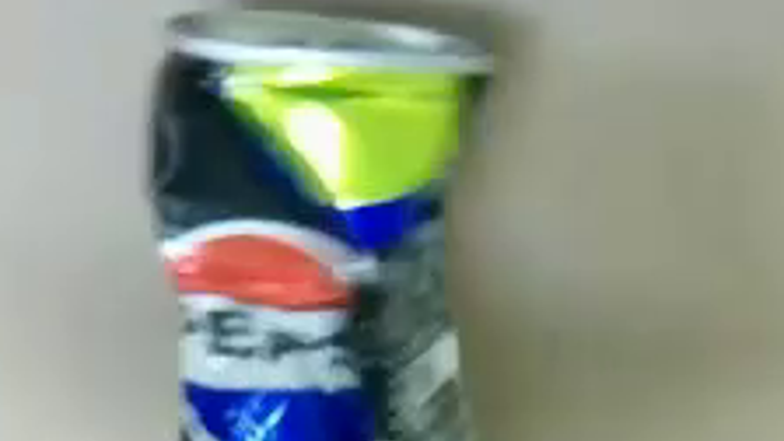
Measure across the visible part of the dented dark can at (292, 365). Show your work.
Actual size ≈ 4.4 cm
Endpoints: (179, 363), (462, 368)
Size in the image = sqrt((462 - 179)^2 + (368 - 363)^2) = 283 px
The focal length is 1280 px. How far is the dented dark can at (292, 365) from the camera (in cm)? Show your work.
Depth = focal length * actual size / size in the image = 1280 * 4.4 / 283 = 19.9 cm
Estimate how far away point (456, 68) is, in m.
0.179
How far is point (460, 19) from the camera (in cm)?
21.2
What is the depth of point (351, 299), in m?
0.180
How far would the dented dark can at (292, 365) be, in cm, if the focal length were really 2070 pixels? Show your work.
Depth = focal length * actual size / size in the image = 2070 * 4.4 / 283 = 32.2 cm
